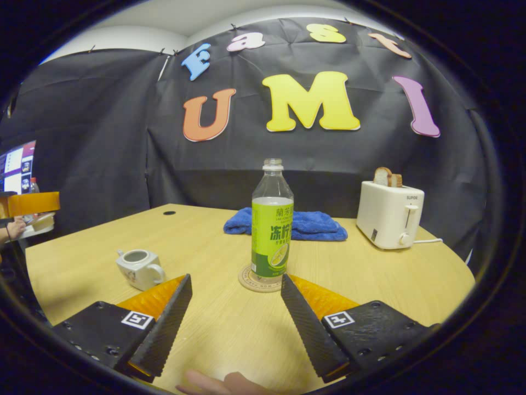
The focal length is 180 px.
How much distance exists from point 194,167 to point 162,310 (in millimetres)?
860

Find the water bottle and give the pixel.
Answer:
[272,230]

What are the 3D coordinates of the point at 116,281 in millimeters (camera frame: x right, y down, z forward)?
(-264, 178, 202)

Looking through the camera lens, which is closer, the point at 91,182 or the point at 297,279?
the point at 297,279

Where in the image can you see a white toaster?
[390, 215]

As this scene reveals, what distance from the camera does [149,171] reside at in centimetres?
98.4

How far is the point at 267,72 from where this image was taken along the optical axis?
0.624 metres

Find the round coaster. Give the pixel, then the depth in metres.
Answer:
[257,281], 0.262 metres

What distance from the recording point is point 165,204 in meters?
0.973

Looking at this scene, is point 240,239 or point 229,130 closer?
point 240,239

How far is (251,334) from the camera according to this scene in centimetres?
14.7

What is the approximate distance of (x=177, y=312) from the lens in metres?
0.081

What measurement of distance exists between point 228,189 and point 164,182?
490 mm

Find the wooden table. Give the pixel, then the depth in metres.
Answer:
[215, 329], 0.152 metres

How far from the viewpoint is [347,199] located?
571mm

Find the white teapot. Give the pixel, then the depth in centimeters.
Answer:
(138, 268), 18.8 centimeters

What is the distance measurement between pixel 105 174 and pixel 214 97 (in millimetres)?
813

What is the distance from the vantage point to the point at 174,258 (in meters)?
0.331

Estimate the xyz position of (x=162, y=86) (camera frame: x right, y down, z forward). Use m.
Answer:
(-0.723, -0.988, 0.917)

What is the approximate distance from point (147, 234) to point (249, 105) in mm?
714

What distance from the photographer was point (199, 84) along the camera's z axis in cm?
79.6

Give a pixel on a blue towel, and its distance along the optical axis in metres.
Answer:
(303,226), 0.461 metres
